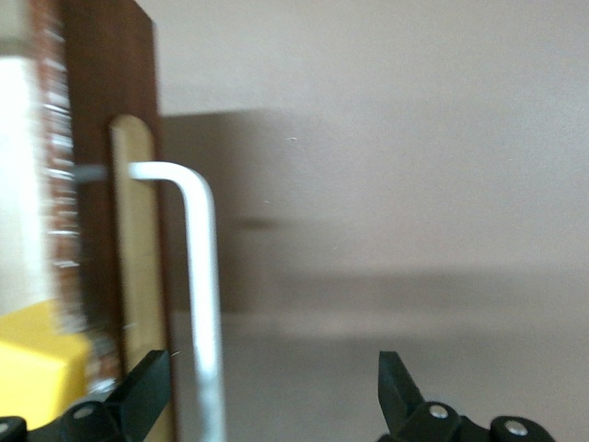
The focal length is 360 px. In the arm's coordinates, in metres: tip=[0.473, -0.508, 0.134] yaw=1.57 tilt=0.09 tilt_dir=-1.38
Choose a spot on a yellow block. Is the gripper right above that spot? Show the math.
Yellow block: pixel (43, 363)
Going straight down, the gripper lands at: (300, 280)
Error right in the picture: about -0.091 m
Error up in the picture: about 0.010 m (as if seen from straight overhead; perspective puts the point's pixel below the landing spot)
Picture right, in the arm's axes = (cos(yaw), sin(yaw)) = (cos(1.57), sin(1.57)) = (0.001, 1.000)
Picture up, in the arm's axes = (-sin(yaw), cos(yaw)) = (-1.000, 0.001)
Move = error right * picture right + error up * picture up = -0.091 * (0.001, 1.000) + 0.010 * (-1.000, 0.001) = (-0.010, -0.091) m
Goal = tip + move = (0.473, -0.508) + (-0.010, -0.091) = (0.463, -0.599) m
Distance to move = sqrt((-0.010)^2 + (-0.091)^2) = 0.092 m
Lined up (within 0.02 m)? 0.092 >= 0.02, so no
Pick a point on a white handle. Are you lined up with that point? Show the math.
White handle: pixel (199, 206)
Going straight down, the gripper lands at: (300, 280)
Error right in the picture: about -0.032 m
Error up in the picture: about 0.071 m
Picture right, in the arm's axes = (cos(yaw), sin(yaw)) = (cos(1.57), sin(1.57)) = (0.001, 1.000)
Picture up, in the arm's axes = (-sin(yaw), cos(yaw)) = (-1.000, 0.001)
Move = error right * picture right + error up * picture up = -0.032 * (0.001, 1.000) + 0.071 * (-1.000, 0.001) = (-0.071, -0.032) m
Goal = tip + move = (0.473, -0.508) + (-0.071, -0.032) = (0.402, -0.540) m
Distance to move = sqrt((-0.071)^2 + (-0.032)^2) = 0.078 m
Lined up (within 0.02 m)? 0.078 >= 0.02, so no
